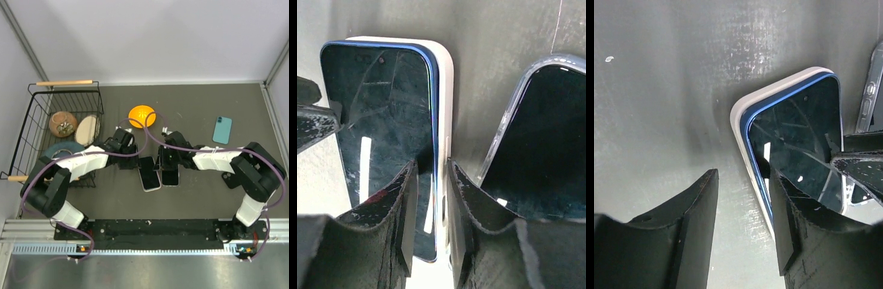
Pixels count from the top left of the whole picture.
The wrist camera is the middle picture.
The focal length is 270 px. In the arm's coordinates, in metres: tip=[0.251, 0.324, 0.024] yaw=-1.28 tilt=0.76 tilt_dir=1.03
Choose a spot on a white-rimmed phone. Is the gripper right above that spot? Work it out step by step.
White-rimmed phone: at (384, 120)
Spot straight below the gripper: (432, 165)
Offset right in the picture ≈ -0.025 m
Offset up in the picture ≈ 0.024 m
Picture right, in the arm's axes = (cos(yaw), sin(yaw)) = (cos(-1.28), sin(-1.28)) = (0.287, -0.958)
Picture up, in the arm's axes = (-sin(yaw), cos(yaw)) = (0.958, 0.287)
Move = offset right * picture right + offset up * picture up = -0.025 * (0.287, -0.958) + 0.024 * (0.958, 0.287) = (0.016, 0.031) m
Target = tip + move = (0.251, 0.324) + (0.016, 0.031) = (0.267, 0.355) m
Distance to move = sqrt(0.016^2 + 0.031^2) = 0.035 m
Lined up (within 0.02 m)? 0.035 >= 0.02, so no
